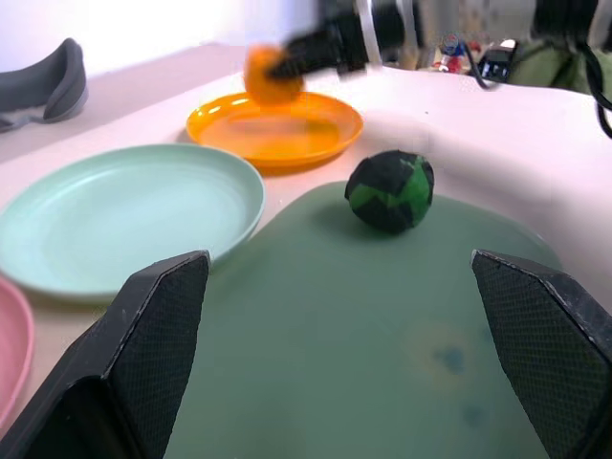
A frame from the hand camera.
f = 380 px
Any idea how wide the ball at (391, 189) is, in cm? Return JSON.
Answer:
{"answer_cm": 5.9}
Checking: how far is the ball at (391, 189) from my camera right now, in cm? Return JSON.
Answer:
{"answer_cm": 25.5}
